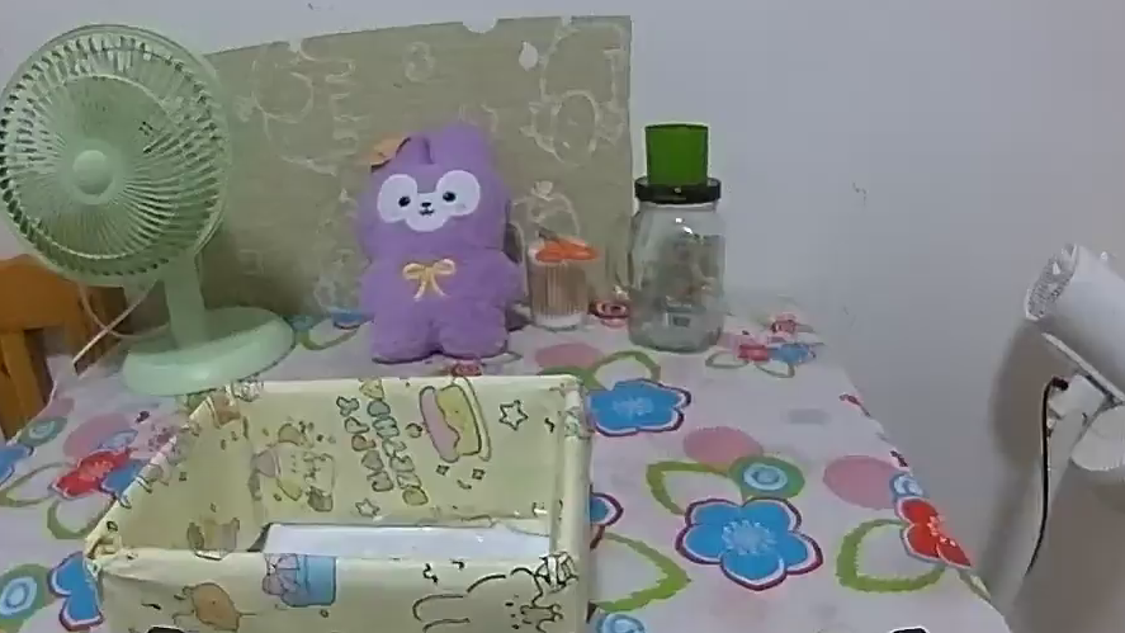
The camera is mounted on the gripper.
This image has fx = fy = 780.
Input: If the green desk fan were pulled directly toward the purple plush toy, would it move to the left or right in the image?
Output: right
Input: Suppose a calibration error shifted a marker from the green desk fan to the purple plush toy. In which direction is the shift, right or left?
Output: right
